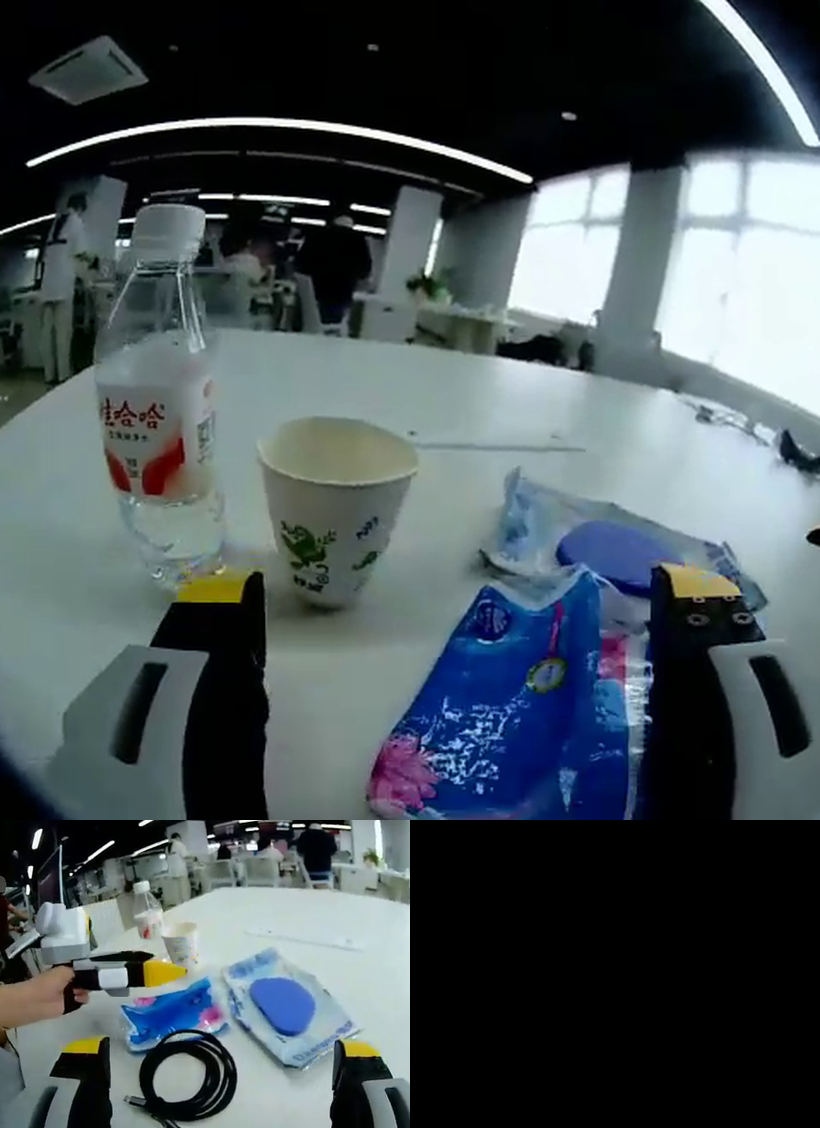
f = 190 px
The depth of point [350, 933] is 372 millimetres.
By my estimate, point [261, 1057] is 194 millimetres from the camera.
Point [227, 1056] sits 197 millimetres from the camera.
Measured in 3D, the distance from point [148, 1077] to point [261, 1057] is 127 millimetres.
Between point [161, 1087] and point [311, 914], the one closer to the camera is point [161, 1087].
The distance from the camera to point [112, 1099] is 172 millimetres.
The camera is separated from point [148, 1077] by 189 millimetres.
Taking depth into account, point [112, 1099] and point [350, 933] are 560 millimetres apart.
